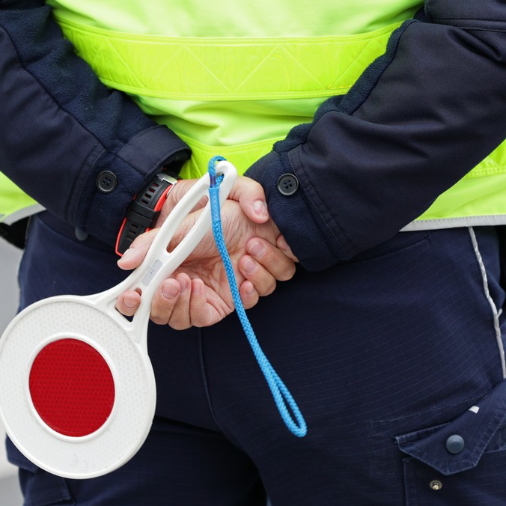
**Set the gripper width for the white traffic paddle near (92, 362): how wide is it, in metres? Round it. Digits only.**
0.13

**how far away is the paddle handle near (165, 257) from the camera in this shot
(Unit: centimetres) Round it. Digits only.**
127

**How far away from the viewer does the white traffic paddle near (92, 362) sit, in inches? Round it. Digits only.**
51

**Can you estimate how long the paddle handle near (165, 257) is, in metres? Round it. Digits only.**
0.15

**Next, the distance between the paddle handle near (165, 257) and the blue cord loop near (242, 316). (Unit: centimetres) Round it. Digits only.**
8

